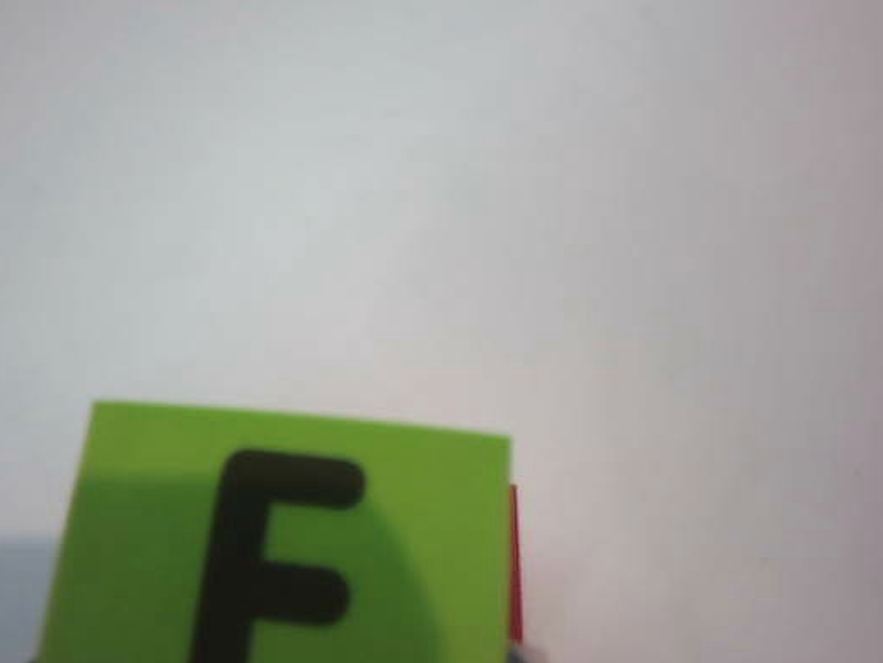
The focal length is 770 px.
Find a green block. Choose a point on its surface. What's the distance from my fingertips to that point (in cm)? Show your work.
Where the fingertips would meet: at (284, 637), depth ≈ 9.5 cm
Green block: at (280, 583), depth ≈ 8.3 cm
Ahead = object depth - fingertip depth = 8.3 - 9.5 = -1.2 cm
Right of the fingertips ≈ 0.1 cm
Down from the fingertips ≈ -1.0 cm
Distance = √(ahead² + right² + down²) = √((-1.2)² + 0.1² + (-1.0)²) = 1.6 cm
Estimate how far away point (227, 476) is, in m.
0.088
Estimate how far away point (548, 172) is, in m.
0.218
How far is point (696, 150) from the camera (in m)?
0.221
